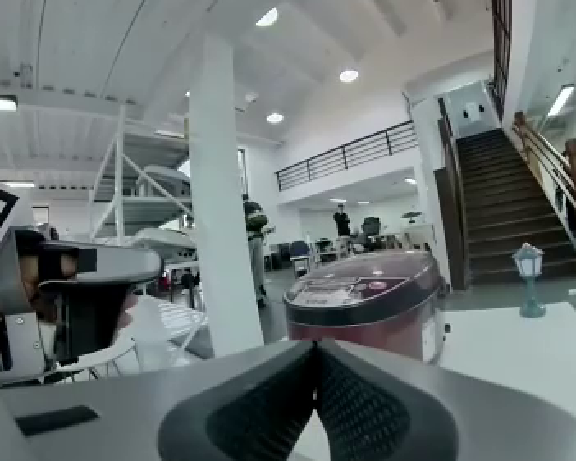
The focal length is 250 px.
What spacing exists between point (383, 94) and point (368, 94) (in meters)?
0.489

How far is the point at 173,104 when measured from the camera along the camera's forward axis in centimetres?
238.2

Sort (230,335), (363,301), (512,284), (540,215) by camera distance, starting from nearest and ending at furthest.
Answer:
1. (363,301)
2. (230,335)
3. (512,284)
4. (540,215)

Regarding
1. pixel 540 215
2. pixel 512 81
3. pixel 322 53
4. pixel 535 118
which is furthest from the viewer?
pixel 322 53

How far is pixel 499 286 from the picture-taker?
1.962 metres

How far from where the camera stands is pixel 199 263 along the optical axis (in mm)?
1569

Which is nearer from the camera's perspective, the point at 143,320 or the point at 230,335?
the point at 230,335

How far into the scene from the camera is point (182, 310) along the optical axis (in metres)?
2.058

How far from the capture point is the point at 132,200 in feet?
4.573

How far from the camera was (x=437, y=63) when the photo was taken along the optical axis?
5218 mm

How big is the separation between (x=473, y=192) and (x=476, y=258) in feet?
5.128

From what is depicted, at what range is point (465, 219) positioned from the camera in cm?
293.1

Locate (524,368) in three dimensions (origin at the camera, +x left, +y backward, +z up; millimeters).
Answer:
(-427, -307, -267)

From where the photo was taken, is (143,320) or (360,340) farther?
(143,320)

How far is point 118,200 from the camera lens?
131.0cm

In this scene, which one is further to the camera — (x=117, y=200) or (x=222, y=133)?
(x=222, y=133)

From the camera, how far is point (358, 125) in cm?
707.1

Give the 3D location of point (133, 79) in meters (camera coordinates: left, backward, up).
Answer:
(1.668, -2.190, 1.552)

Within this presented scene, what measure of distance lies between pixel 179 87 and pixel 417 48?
6952 millimetres

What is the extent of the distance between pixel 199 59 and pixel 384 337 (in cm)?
202.0

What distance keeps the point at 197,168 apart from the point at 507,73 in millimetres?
5012

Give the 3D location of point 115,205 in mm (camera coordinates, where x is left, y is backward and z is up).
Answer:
(998, -1310, 132)

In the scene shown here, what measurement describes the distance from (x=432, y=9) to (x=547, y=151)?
5.377 meters
